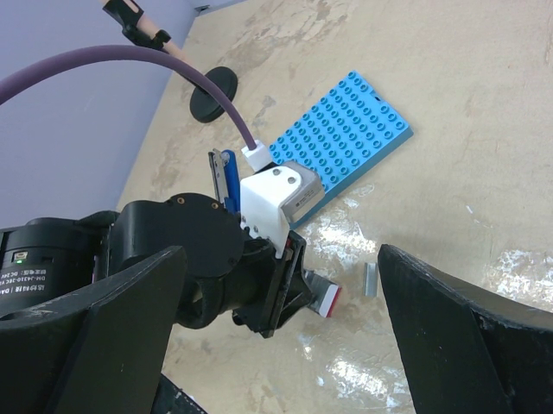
Can you estimate how far the spot at [337, 378] is from the spot at [57, 247]? Give it in centimeters. Digits only. 28.9
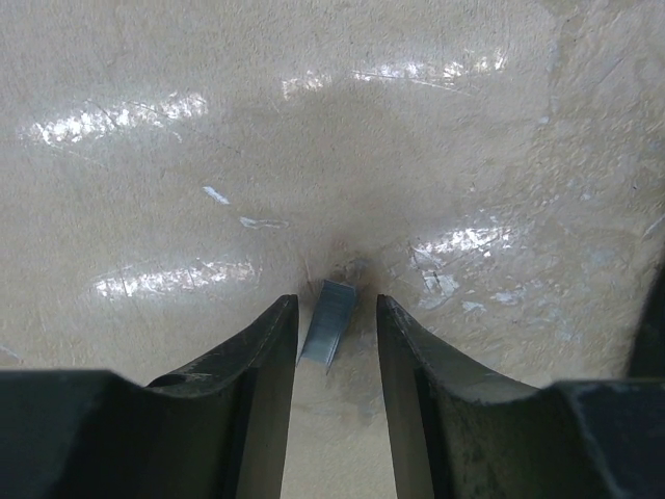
Can you estimate how far the spot at [432, 103] is from the spot at [312, 124]? Give it in centimeters. Digits only. 4.1
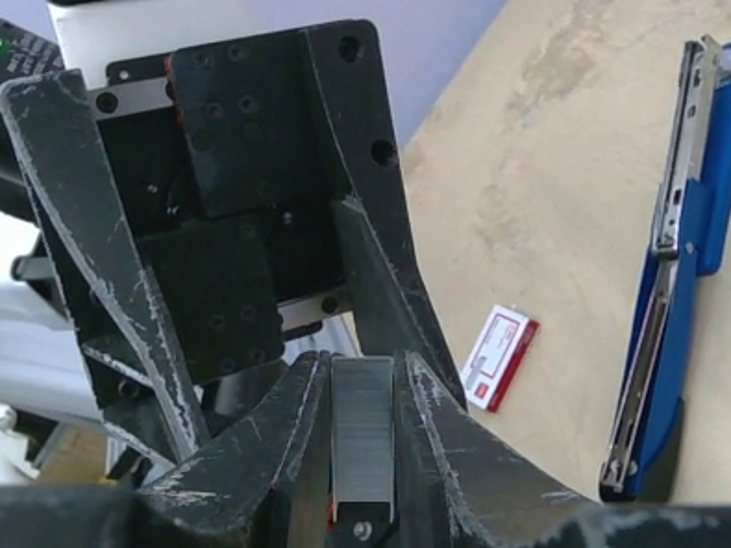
Can you estimate how far the spot at [67, 130] is from the spot at [173, 421]? Give it in centimeters. Digits only. 8.1
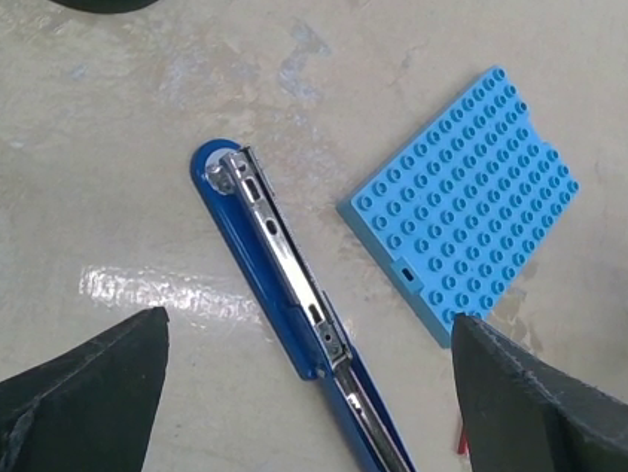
Can you estimate how far the spot at [289, 441] is from the spot at [311, 130]? Give it in centimeters. Digits only. 19.5
